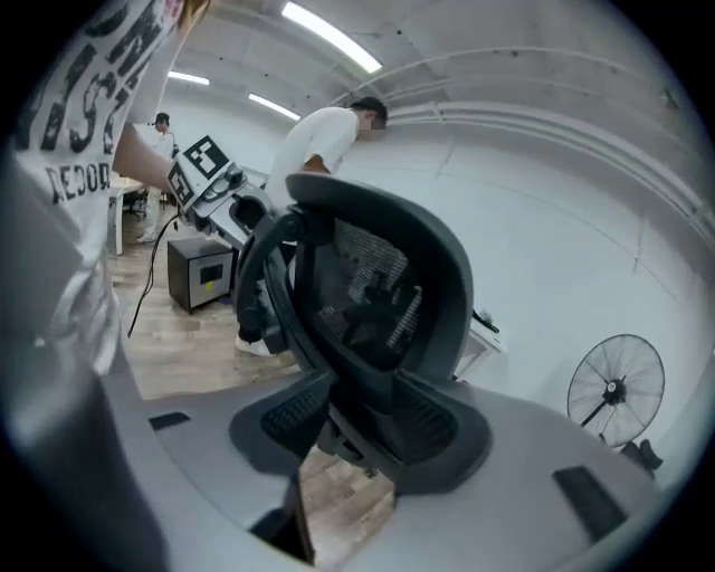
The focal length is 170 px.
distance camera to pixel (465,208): 1.66m
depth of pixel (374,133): 2.81m
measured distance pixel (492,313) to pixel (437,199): 1.50m
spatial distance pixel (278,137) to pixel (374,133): 2.71m
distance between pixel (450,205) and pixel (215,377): 2.69m
